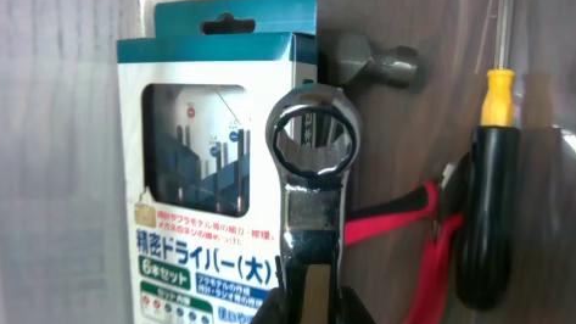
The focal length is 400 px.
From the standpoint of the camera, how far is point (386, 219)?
166 mm

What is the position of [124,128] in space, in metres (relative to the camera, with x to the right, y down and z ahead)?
(-0.064, -0.013, 0.160)

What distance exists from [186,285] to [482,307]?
0.414ft

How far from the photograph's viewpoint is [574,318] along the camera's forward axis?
193 mm

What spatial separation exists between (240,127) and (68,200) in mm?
109

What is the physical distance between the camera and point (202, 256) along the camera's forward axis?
0.149 meters

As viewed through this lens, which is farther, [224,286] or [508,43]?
[508,43]

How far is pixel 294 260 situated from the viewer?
3.36 inches

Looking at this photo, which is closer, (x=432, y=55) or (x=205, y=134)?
(x=205, y=134)

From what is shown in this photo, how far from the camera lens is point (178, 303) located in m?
0.159

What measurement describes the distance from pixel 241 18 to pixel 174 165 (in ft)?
0.198

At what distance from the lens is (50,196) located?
0.192m

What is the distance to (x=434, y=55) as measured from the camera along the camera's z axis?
175 millimetres

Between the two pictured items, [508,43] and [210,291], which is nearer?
[210,291]

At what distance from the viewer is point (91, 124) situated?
186 millimetres

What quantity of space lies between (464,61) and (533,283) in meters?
0.117

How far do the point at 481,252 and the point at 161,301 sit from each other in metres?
0.134

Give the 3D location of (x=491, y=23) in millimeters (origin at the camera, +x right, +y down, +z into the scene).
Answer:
(90, -61, 172)

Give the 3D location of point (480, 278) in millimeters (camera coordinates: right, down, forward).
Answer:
(81, 49, 161)

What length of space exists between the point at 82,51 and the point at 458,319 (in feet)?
0.727

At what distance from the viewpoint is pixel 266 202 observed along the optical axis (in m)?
0.134
